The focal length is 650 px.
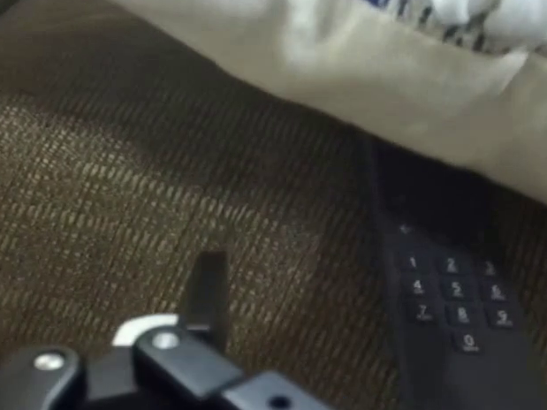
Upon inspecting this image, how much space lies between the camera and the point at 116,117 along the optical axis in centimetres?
26.8

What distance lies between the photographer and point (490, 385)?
0.186 meters

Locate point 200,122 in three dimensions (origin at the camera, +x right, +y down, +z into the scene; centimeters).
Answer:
(-3.0, -3.4, 26.7)

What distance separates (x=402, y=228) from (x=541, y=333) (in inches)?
2.69

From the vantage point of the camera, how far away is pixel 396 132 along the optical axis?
192mm

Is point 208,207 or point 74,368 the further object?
point 208,207

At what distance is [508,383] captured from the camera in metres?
0.187

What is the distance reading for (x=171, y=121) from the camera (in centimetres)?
26.7

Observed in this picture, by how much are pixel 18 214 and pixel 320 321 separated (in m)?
0.125

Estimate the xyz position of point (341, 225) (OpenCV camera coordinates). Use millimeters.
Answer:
(26, 8, 249)

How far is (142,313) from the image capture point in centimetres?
24.7

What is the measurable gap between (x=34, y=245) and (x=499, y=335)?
6.84 inches

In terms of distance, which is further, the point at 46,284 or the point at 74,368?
the point at 46,284

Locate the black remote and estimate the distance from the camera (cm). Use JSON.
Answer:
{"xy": [450, 287], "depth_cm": 20.7}

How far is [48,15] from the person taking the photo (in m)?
0.329

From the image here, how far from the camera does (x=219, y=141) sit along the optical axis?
0.867 ft

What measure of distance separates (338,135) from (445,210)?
59 millimetres

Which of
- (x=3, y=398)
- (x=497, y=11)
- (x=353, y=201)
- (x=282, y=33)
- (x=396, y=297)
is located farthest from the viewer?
(x=353, y=201)
